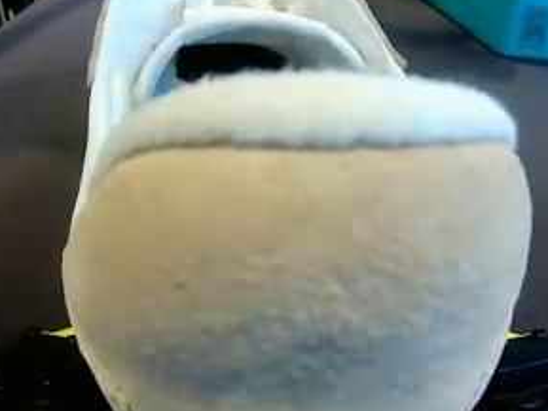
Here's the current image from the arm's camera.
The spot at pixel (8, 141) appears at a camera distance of 23.8 cm.
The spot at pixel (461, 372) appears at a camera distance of 5.2 cm.
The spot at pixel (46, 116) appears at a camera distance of 26.0 cm.
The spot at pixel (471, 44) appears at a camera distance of 35.5 cm.
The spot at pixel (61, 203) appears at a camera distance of 19.2 cm.
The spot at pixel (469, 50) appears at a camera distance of 34.3 cm.
